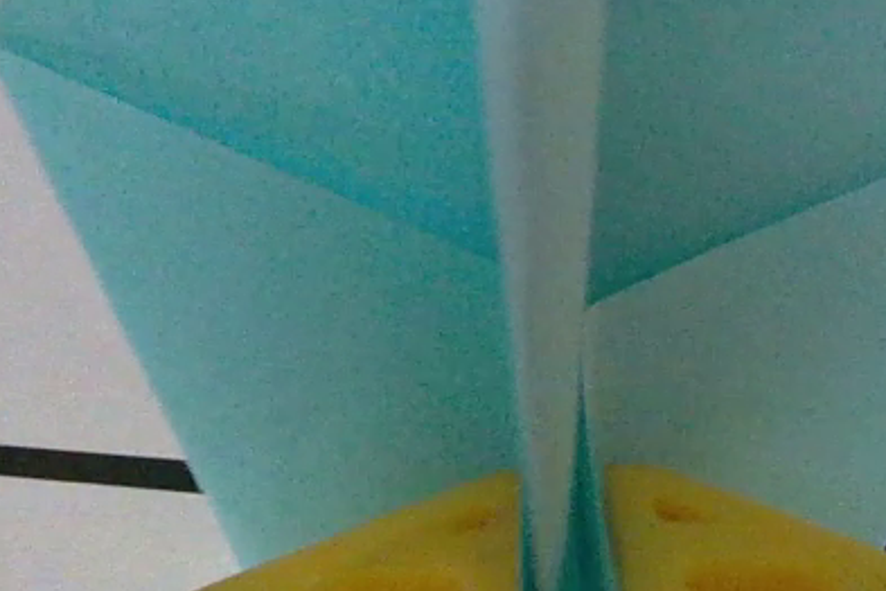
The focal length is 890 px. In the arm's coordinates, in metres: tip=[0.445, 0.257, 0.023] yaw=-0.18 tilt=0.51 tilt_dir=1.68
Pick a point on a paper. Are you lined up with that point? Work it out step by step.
Paper: pixel (512, 30)
Where the gripper would land: (569, 514)
Offset right in the picture: about -0.007 m
Offset up in the picture: about 0.053 m
Picture right, in the arm's axes = (cos(yaw), sin(yaw)) = (cos(-0.18), sin(-0.18)) = (0.984, -0.179)
Picture up, in the arm's axes = (-sin(yaw), cos(yaw)) = (0.179, 0.984)
Move = offset right * picture right + offset up * picture up = -0.007 * (0.984, -0.179) + 0.053 * (0.179, 0.984) = (0.003, 0.053) m
New position = tip + move = (0.445, 0.257) + (0.003, 0.053) = (0.448, 0.310) m
Distance to move = sqrt(0.003^2 + 0.053^2) = 0.053 m
Lined up (within 0.02 m)? 0.053 >= 0.02, so no
